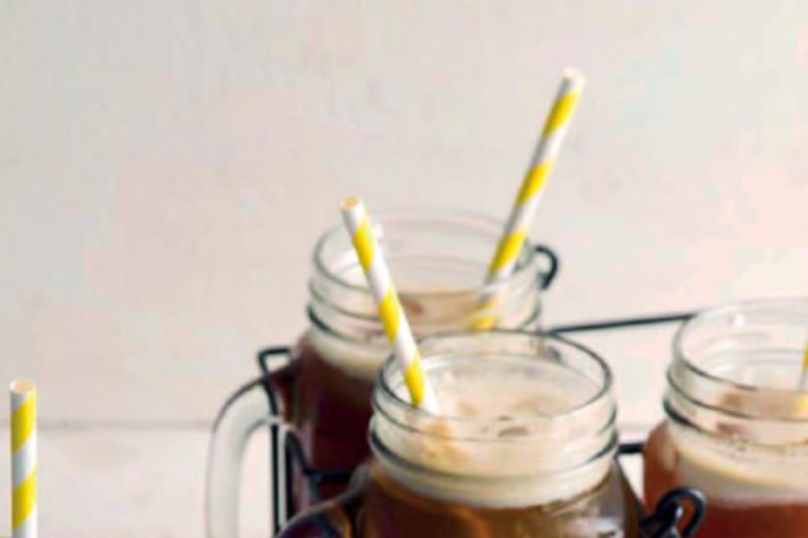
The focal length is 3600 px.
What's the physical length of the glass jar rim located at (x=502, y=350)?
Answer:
around 2.7 inches
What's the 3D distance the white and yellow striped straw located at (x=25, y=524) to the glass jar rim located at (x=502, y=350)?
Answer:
Approximately 8.5 inches.
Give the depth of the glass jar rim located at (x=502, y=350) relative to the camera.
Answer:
The glass jar rim located at (x=502, y=350) sits about 41.7 inches away.
